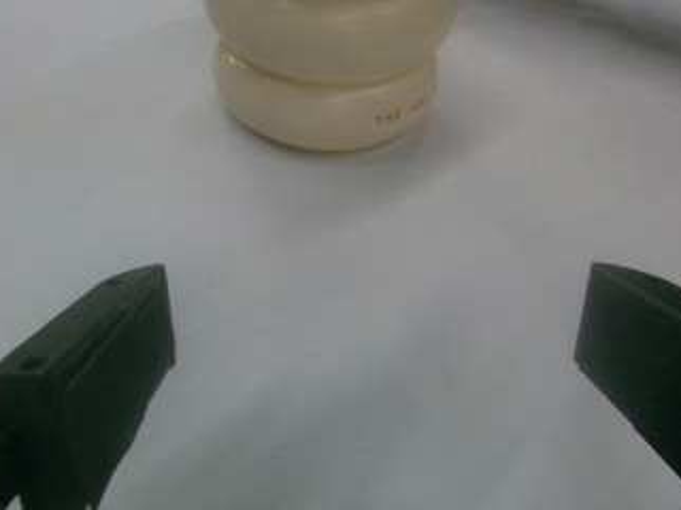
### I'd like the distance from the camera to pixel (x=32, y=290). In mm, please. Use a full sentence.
The distance between the lens and pixel (x=32, y=290) is 148 millimeters.

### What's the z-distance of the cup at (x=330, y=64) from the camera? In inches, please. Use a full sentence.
Seen from the camera, the cup at (x=330, y=64) lies at a depth of 6.5 inches.

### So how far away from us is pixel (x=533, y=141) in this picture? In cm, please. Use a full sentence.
In camera coordinates, pixel (x=533, y=141) has a depth of 22.2 centimeters.

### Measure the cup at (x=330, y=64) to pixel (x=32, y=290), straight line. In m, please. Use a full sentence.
The distance separating the cup at (x=330, y=64) and pixel (x=32, y=290) is roughly 0.127 meters.

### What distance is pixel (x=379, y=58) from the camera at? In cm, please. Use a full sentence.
From where the picture was taken, pixel (x=379, y=58) is about 16.7 centimeters away.

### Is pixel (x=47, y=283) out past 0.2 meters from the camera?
nope

